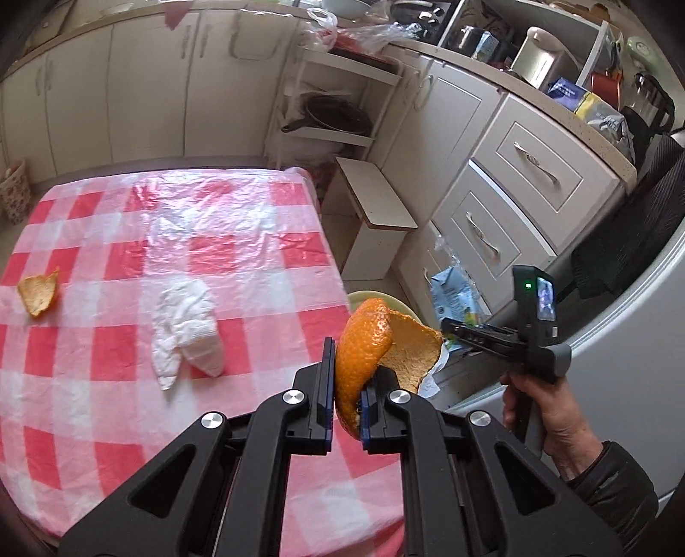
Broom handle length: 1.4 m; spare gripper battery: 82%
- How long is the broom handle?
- The broom handle is 1.4 m long.
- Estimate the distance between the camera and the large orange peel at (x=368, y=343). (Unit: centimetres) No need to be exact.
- Approximately 9 cm
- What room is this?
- It looks like a kitchen.
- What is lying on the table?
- A piece of orange peel and a crumpled white tissue
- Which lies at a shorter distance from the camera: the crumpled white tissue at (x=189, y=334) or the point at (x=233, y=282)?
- The crumpled white tissue at (x=189, y=334)
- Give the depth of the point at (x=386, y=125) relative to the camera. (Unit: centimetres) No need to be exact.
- Approximately 86 cm
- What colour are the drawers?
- White
